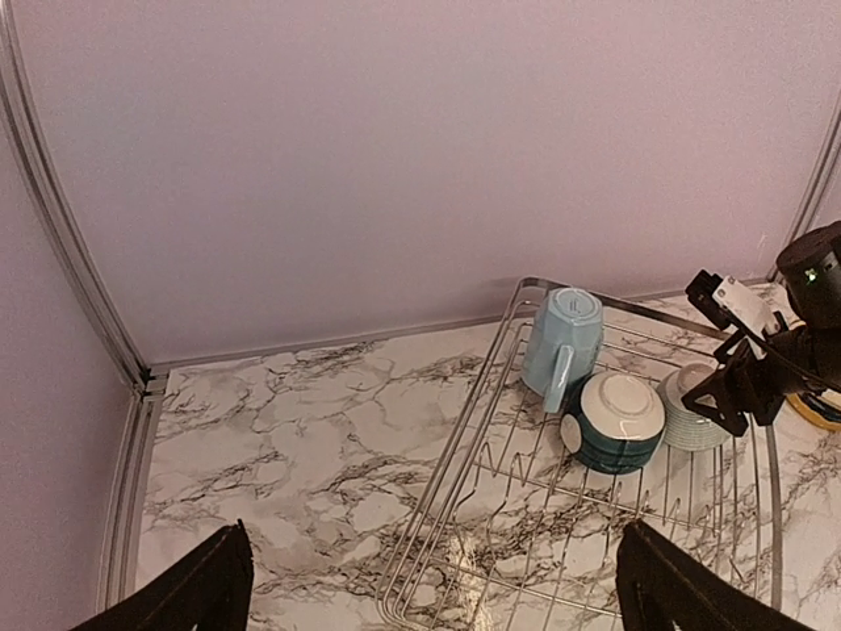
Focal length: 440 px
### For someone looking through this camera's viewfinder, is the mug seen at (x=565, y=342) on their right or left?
Right.

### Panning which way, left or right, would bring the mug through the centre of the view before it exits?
Right.

